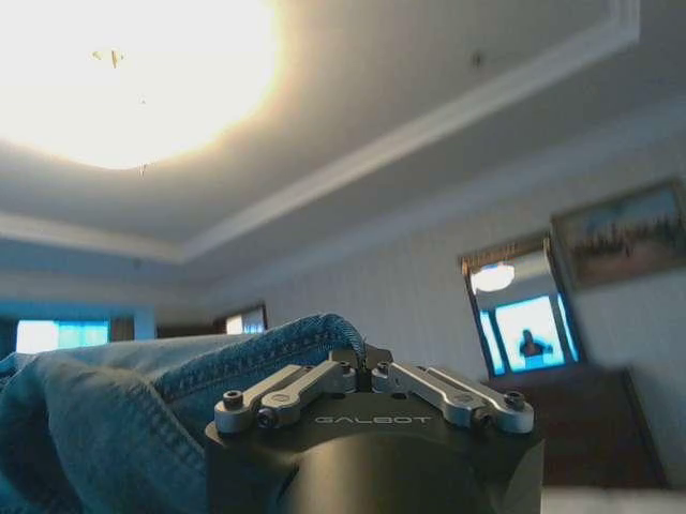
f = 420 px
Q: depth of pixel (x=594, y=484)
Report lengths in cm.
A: 235.7
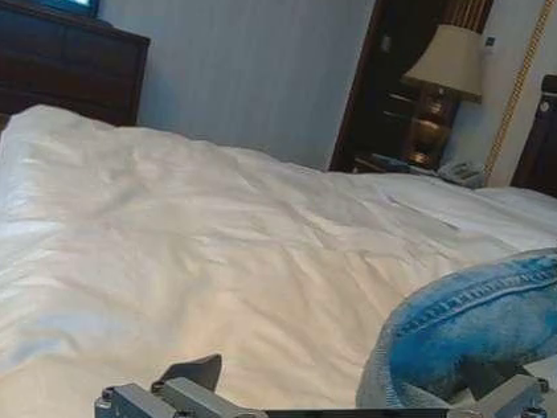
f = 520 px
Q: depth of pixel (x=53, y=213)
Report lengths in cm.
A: 67.1
